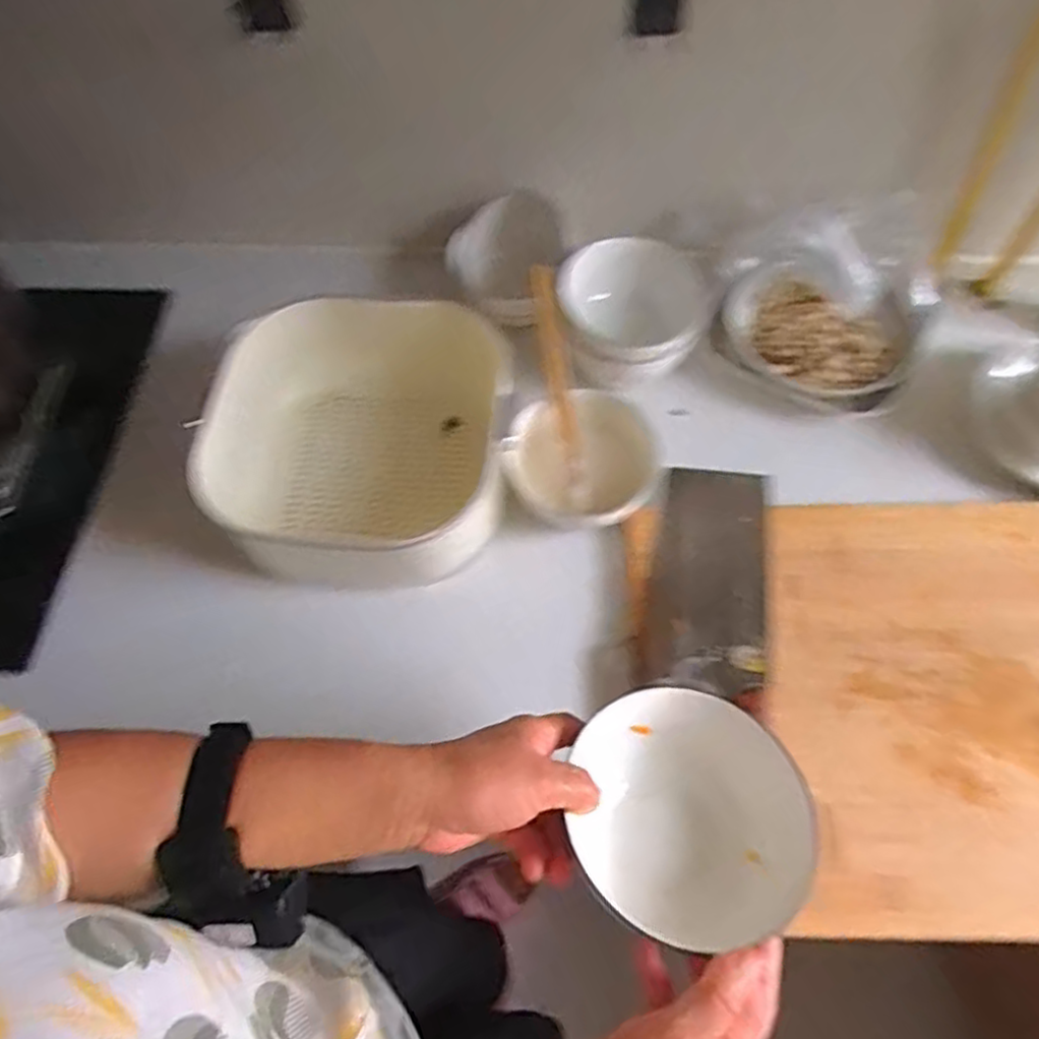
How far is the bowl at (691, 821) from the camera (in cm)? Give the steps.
Endpoints: (691, 687), (691, 954)
Actual size: about 16.1 cm
Size in pixels = 954 - 687 = 267 px
Focal length: about 720 px
Depth = focal length * actual size / size in pixels = 720 * 16.1 / 267 = 43.4 cm
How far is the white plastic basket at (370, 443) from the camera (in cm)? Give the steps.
Endpoints: (187, 463), (500, 463)
Actual size: about 29.5 cm
Size in pixels = 500 - 187 = 313 px
Depth = focal length * actual size / size in pixels = 720 * 29.5 / 313 = 67.9 cm
